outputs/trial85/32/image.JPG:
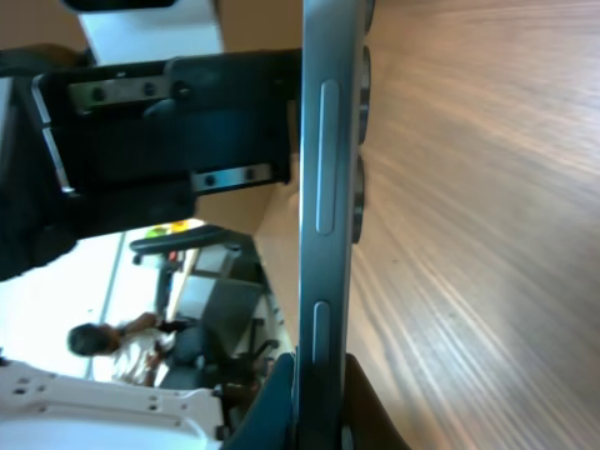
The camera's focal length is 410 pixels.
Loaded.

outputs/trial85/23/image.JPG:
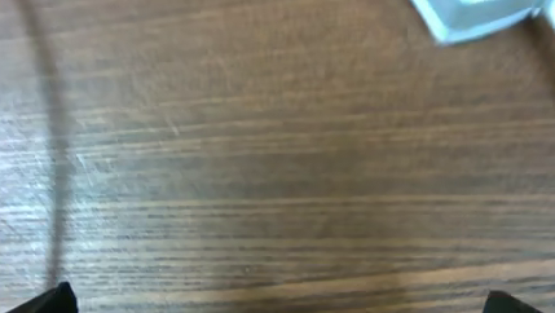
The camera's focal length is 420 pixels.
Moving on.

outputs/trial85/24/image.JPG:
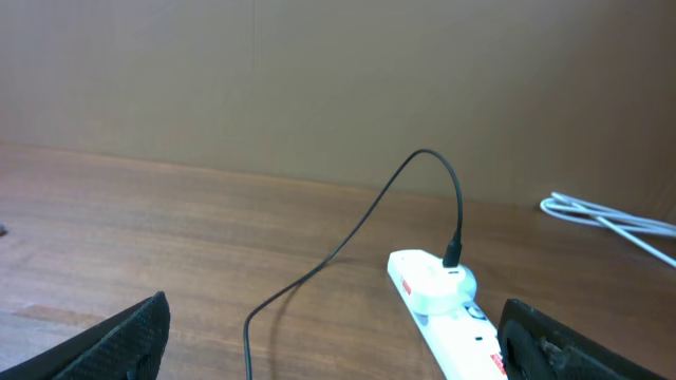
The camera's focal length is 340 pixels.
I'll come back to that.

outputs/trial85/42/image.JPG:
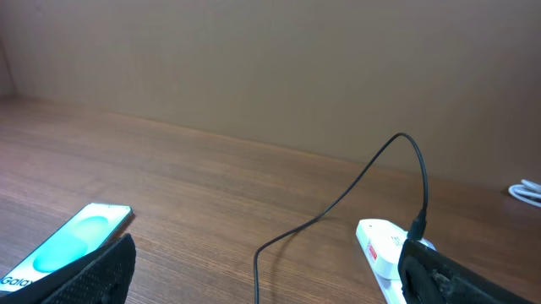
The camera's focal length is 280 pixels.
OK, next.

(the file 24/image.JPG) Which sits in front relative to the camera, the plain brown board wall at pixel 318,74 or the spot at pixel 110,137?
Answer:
the plain brown board wall at pixel 318,74
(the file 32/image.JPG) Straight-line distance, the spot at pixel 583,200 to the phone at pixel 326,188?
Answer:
approx. 299mm
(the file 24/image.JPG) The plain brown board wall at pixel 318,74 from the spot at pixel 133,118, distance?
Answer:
approx. 367mm
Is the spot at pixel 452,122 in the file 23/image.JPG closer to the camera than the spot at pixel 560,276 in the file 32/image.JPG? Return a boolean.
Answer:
true
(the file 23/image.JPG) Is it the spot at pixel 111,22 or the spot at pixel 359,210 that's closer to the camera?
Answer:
the spot at pixel 359,210
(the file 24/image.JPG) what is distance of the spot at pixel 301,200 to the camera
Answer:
approx. 568mm
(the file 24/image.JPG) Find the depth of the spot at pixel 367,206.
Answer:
approx. 566mm
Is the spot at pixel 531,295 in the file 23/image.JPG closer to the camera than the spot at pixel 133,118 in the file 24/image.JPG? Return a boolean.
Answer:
true
